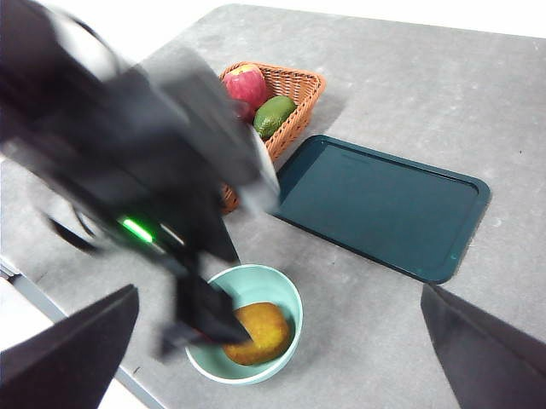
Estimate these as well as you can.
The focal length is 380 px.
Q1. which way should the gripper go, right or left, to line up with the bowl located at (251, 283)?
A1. Left

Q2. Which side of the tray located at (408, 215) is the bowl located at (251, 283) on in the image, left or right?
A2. Left

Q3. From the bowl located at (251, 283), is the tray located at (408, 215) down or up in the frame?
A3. Up

